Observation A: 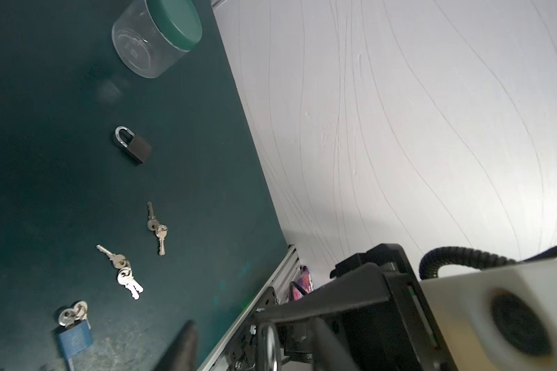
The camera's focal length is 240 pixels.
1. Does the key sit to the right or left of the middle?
left
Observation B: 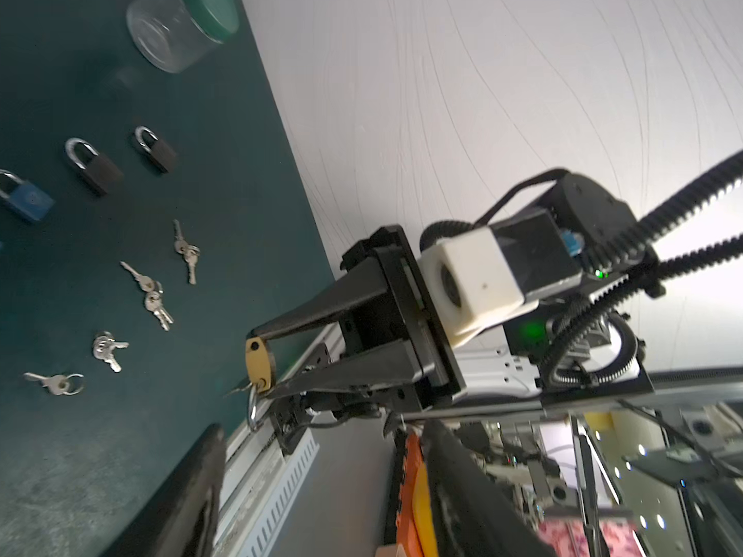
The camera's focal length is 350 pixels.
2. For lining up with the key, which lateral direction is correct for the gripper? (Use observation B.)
left
